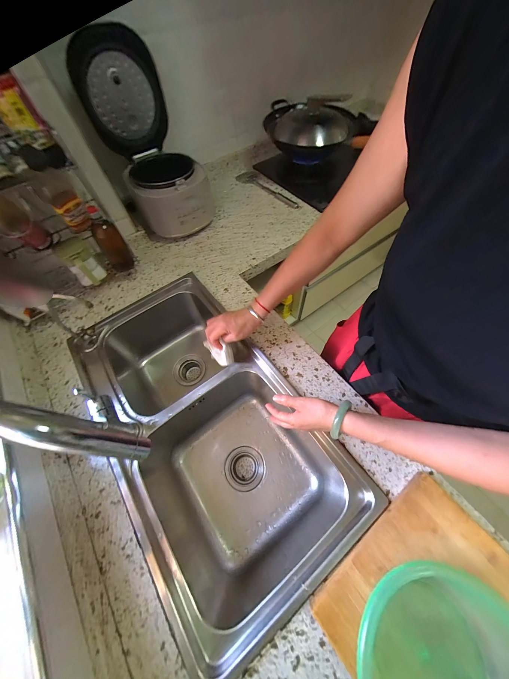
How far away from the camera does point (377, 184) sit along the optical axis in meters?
0.277

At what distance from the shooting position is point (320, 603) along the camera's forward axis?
340 mm

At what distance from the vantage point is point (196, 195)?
69.8 cm

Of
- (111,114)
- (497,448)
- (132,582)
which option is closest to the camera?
(497,448)

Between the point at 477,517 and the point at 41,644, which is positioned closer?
the point at 41,644

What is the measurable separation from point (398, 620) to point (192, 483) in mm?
483

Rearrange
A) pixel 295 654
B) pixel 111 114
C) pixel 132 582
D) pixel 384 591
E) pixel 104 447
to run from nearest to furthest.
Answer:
1. pixel 104 447
2. pixel 384 591
3. pixel 295 654
4. pixel 132 582
5. pixel 111 114

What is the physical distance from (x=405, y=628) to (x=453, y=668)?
6.0 centimetres

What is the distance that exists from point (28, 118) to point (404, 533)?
100.0 centimetres

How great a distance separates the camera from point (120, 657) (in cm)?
33.5

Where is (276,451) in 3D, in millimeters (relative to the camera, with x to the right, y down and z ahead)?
(62, 322, 647)

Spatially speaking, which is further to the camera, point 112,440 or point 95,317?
point 95,317

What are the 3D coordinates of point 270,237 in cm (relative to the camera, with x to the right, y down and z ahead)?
(5.5, -36.0, 79.0)

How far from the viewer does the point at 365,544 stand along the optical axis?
375 millimetres

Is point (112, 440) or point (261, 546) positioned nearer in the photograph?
point (112, 440)

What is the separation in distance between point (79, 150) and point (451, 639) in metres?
1.140

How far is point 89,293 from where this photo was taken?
688 millimetres

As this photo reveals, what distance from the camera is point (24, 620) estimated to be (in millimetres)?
301

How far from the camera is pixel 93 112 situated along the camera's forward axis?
24.89 inches

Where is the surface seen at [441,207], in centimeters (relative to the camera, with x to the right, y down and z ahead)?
(21.1, -15.0, 25.4)

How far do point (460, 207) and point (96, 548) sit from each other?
0.741 metres

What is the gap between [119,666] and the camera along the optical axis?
32.7 cm

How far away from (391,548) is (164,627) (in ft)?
1.249
